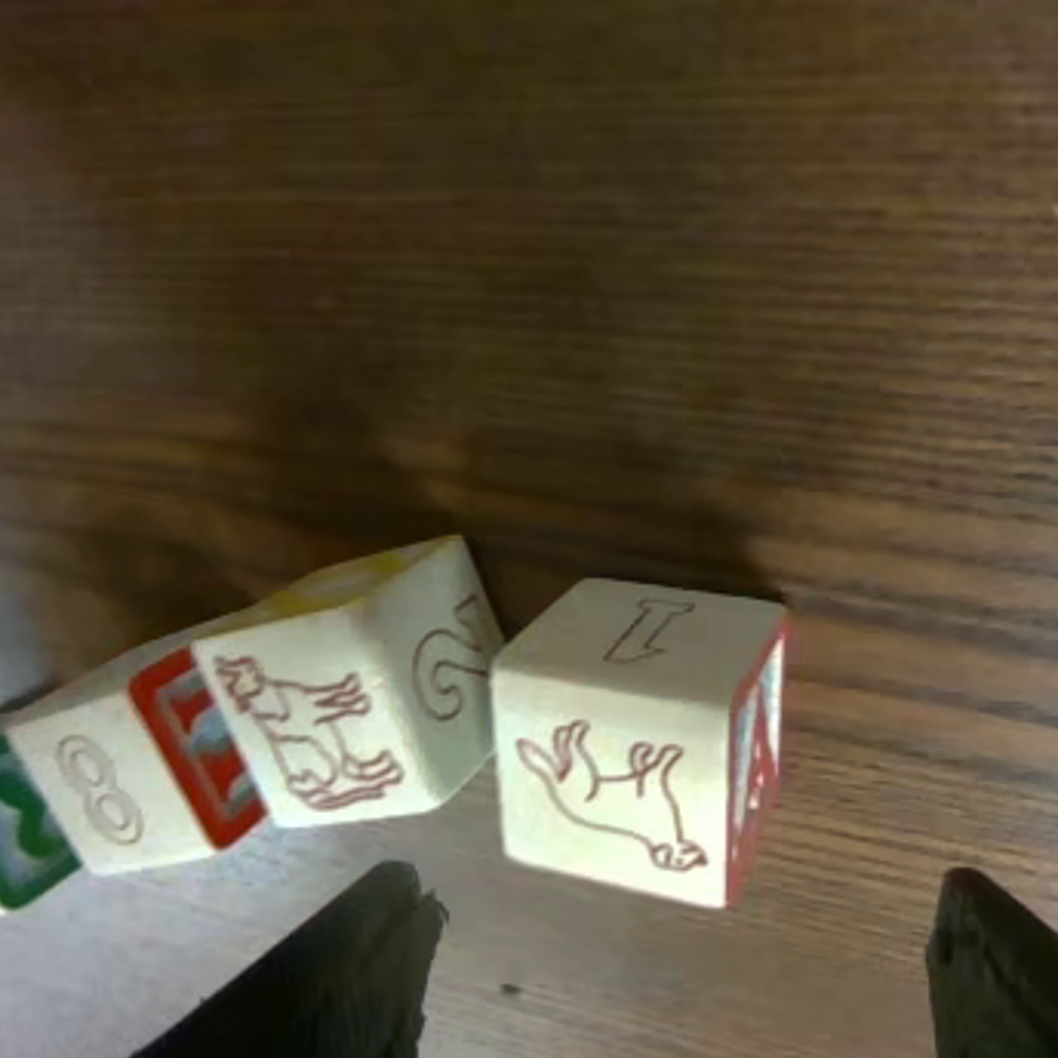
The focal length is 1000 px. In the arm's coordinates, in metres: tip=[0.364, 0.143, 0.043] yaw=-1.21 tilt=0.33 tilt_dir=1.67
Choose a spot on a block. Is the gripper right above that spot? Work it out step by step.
Block: pixel (638, 681)
Spot straight below the gripper: (734, 793)
Offset right in the image ≈ -0.013 m
Offset up in the image ≈ 0.010 m
Image right, in the arm's axes = (cos(yaw), sin(yaw)) = (cos(-1.21), sin(-1.21)) = (0.353, -0.936)
Image up, in the arm's axes = (-sin(yaw), cos(yaw)) = (0.936, 0.353)
Move = offset right × image right + offset up × image up = -0.013 × (0.353, -0.936) + 0.010 × (0.936, 0.353) = (0.005, 0.016) m
Goal = tip + move = (0.364, 0.143) + (0.005, 0.016) = (0.369, 0.159) m
Length of the move = √(0.005² + 0.016²) = 0.017 m
Lined up (within 0.02 m)? 0.017 < 0.02, so yes
